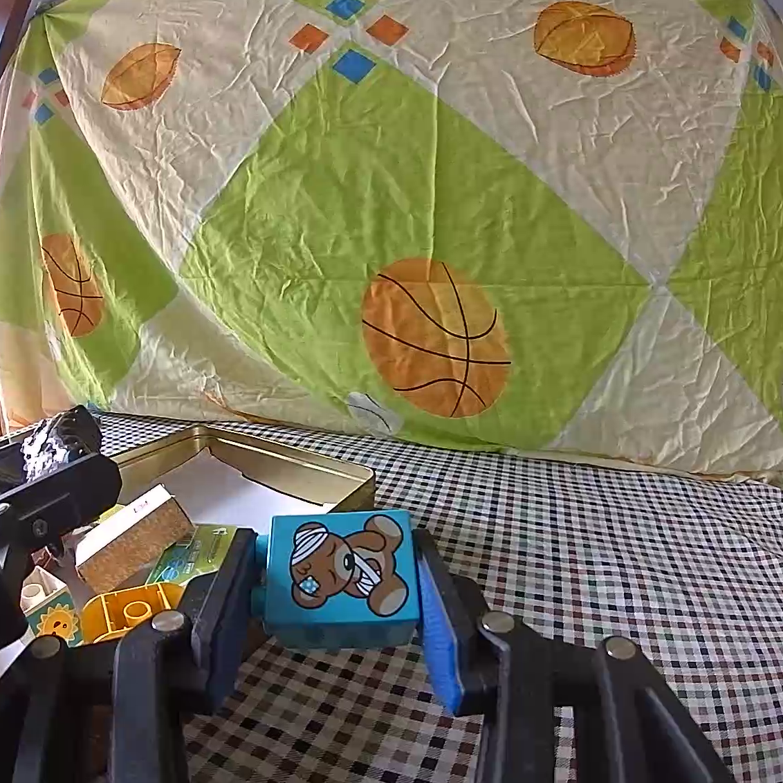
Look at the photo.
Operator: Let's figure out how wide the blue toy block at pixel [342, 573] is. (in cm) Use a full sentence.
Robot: The estimated width of the blue toy block at pixel [342, 573] is 3.8 cm.
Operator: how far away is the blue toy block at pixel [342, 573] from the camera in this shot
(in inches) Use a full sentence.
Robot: The distance between the lens and the blue toy block at pixel [342, 573] is 3.9 in.
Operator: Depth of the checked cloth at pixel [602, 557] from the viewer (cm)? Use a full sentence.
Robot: Looking through the camera, the checked cloth at pixel [602, 557] is about 26.4 cm away.
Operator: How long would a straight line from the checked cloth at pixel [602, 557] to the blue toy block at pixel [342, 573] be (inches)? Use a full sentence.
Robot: The distance of the checked cloth at pixel [602, 557] from the blue toy block at pixel [342, 573] is about 10.6 in.
